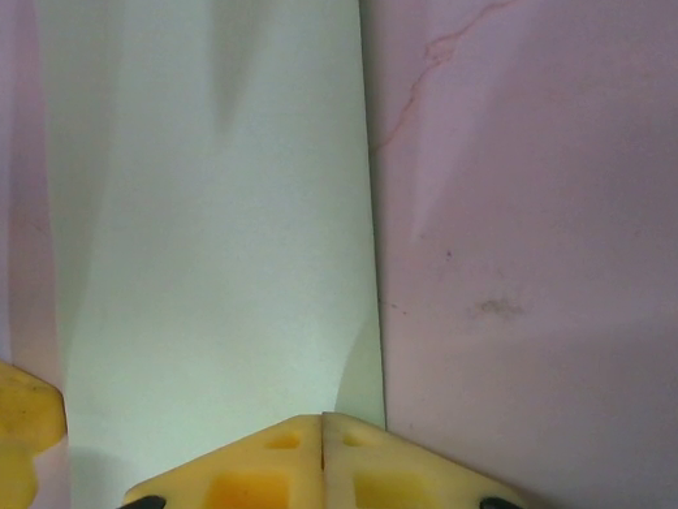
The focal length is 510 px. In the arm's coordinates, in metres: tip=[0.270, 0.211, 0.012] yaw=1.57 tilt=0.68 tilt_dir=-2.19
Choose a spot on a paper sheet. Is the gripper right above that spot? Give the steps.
Paper sheet: at (207, 151)
Spot straight below the gripper: (330, 437)
Gap right in the image ≈ -0.030 m
Gap up in the image ≈ 0.055 m
Image right, in the arm's axes = (cos(yaw), sin(yaw)) = (cos(1.57), sin(1.57)) = (0.001, 1.000)
Image up, in the arm's axes = (-sin(yaw), cos(yaw)) = (-1.000, 0.001)
Move = gap right × image right + gap up × image up = -0.030 × (0.001, 1.000) + 0.055 × (-1.000, 0.001) = (-0.055, -0.030) m
Goal = tip + move = (0.270, 0.211) + (-0.055, -0.030) = (0.215, 0.181) m
Distance to move = √((-0.055)² + (-0.030)²) = 0.063 m
Lined up (within 0.02 m)? 0.063 ≥ 0.02, so no
